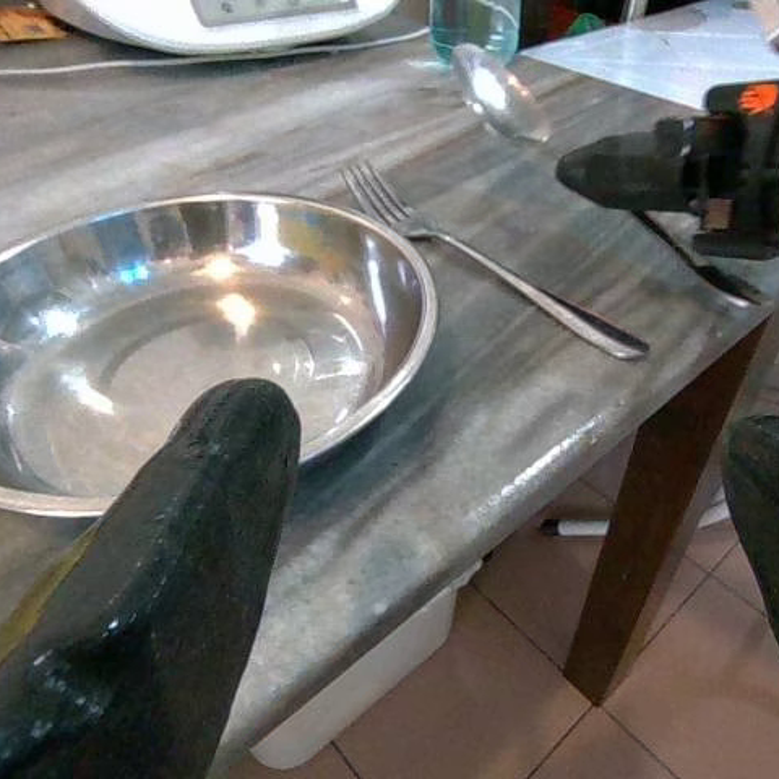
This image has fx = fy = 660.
1. Please tell me how long the spoon located at (500, 98) is. Report lengths in centimeters.
Around 6.0 centimetres
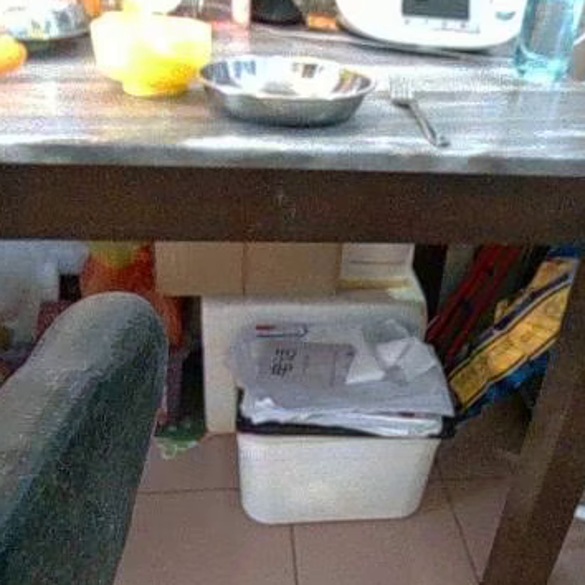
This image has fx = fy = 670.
2. Please tell me how long the yellow dish located at (149, 53) is. Report lengths in centimeters.
Around 9.9 centimetres
